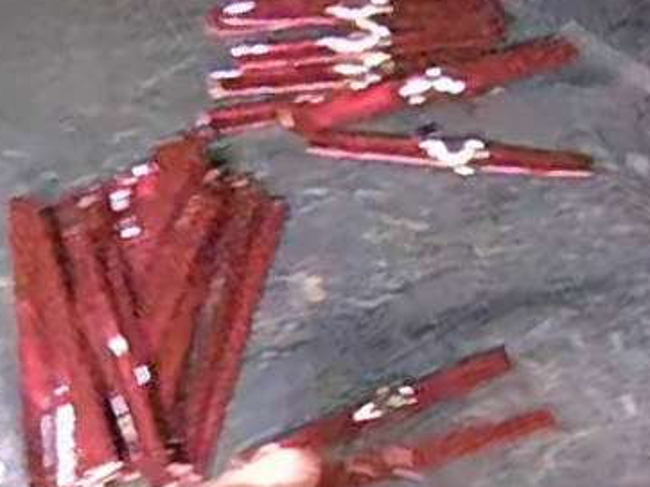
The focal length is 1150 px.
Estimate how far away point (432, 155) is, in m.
0.580
